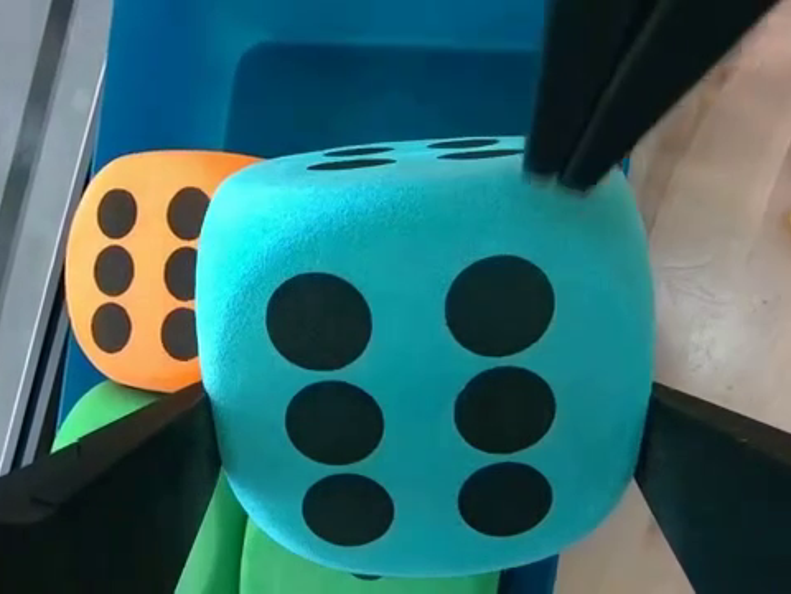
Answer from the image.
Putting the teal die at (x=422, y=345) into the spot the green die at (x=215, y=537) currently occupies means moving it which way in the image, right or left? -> left
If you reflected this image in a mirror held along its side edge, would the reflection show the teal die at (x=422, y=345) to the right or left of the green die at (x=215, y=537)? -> left
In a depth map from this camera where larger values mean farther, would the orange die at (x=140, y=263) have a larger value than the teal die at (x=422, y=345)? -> yes
